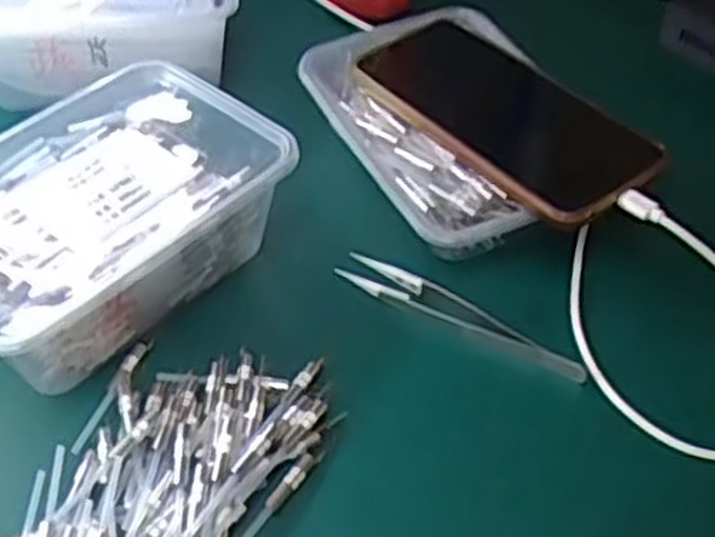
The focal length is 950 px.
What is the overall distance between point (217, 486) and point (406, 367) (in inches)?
4.30

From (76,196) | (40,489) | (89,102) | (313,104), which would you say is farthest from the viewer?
(313,104)

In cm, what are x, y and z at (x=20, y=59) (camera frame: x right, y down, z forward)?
(-19.3, -12.0, 53.6)

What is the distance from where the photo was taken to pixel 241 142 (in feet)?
1.472

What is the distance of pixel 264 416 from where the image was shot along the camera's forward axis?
15.73 inches

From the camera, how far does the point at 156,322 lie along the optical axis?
441 millimetres

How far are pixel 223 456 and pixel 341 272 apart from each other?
5.02 inches

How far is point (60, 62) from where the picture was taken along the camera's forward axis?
54.0cm

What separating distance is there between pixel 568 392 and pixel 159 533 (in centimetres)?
18.6

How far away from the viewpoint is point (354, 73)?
523 millimetres

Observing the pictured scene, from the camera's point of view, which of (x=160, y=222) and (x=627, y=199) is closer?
(x=160, y=222)

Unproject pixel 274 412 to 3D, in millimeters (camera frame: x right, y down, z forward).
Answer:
(-35, 61, 400)

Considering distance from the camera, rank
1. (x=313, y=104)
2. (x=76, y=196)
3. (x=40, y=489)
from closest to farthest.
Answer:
(x=40, y=489)
(x=76, y=196)
(x=313, y=104)

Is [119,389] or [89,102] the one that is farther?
[89,102]

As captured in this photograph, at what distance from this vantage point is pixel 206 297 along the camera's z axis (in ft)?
1.505

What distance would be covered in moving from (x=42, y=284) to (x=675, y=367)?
0.951 ft

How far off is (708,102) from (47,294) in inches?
15.59

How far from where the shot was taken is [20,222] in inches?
16.30

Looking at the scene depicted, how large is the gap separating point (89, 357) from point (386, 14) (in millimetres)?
320

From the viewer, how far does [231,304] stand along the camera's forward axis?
45.7 centimetres

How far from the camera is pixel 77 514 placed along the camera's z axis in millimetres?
366

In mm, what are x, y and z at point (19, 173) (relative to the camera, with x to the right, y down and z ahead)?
(-162, -45, 446)
